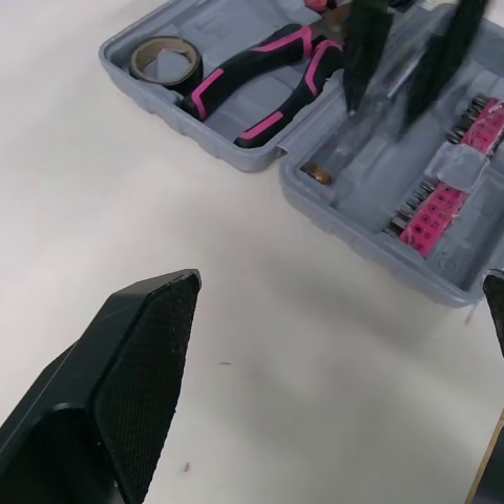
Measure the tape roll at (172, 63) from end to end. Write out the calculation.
Real size ≈ 4.3 cm
Edge pixels: (135, 49), (201, 74)
Size in the image = sqrt((201 - 135)^2 + (74 - 49)^2) = 71 px
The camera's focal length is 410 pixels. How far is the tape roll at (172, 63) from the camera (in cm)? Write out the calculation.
Depth = focal length * real size / size in the image = 410 * 4.3 / 71 = 24.8 cm
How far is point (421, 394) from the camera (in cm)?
18.2
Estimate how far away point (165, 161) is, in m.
0.223
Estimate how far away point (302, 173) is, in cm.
21.1
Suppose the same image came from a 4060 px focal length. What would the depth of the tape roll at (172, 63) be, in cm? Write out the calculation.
Depth = focal length * real size / size in the image = 4060 * 4.3 / 71 = 245.9 cm
